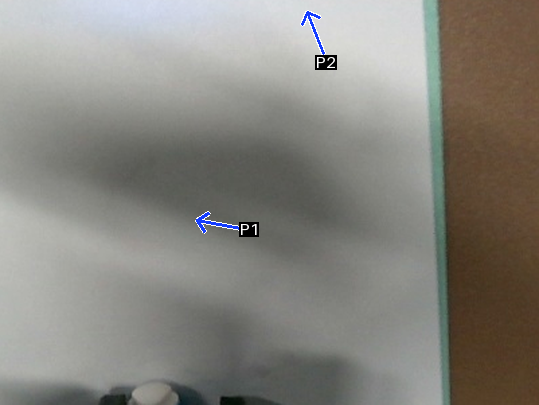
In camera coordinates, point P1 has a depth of 15 centimeters.
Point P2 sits 14 centimeters from the camera.
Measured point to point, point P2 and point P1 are 6 centimeters apart.
